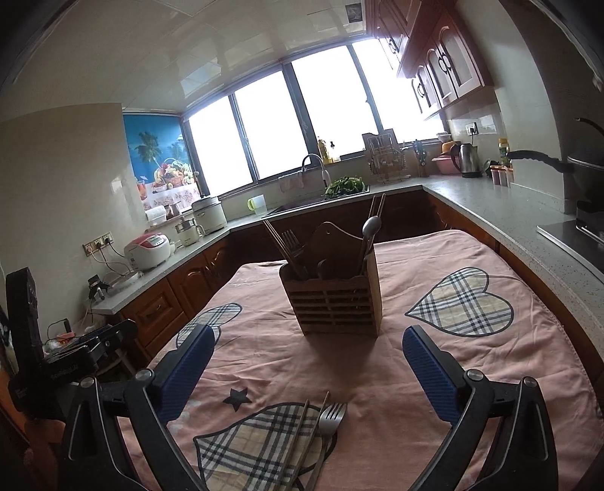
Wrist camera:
which one closer to camera, the spot at column 409, row 292 or the spot at column 264, row 242? Use a full sentence.
=> Looking at the spot at column 409, row 292 and the spot at column 264, row 242, what sits nearer the lens is the spot at column 409, row 292.
What is the depth value of the spot at column 141, row 171 in inches? Use a full sentence.
=> The distance from the camera to the spot at column 141, row 171 is 63.9in.
If I'm looking through this camera, how far away is the spot at column 300, row 357 in inches? Use a full sentence.
=> The spot at column 300, row 357 appears at a camera distance of 14.2in.
Give me the range from the camera to the spot at column 452, row 294. Answer in inches. Use a full sentence.
=> The spot at column 452, row 294 is at a depth of 14.7in.
From where the camera stands, is the spot at column 271, row 211 or the spot at column 268, row 411 closer? Use a full sentence.
=> In the depth comparison of the spot at column 271, row 211 and the spot at column 268, row 411, the closer one is the spot at column 268, row 411.
Estimate the real-world distance between the spot at column 300, row 357 and the spot at column 268, row 411. Answer in inches. Use a full sentence.
=> The direct distance between the spot at column 300, row 357 and the spot at column 268, row 411 works out to 4.4in.
How far is the spot at column 409, row 292 away from the spot at column 141, row 171 in inches? Use a full sentence.
=> The 3D distance between the spot at column 409, row 292 and the spot at column 141, row 171 comes to 89.1in.
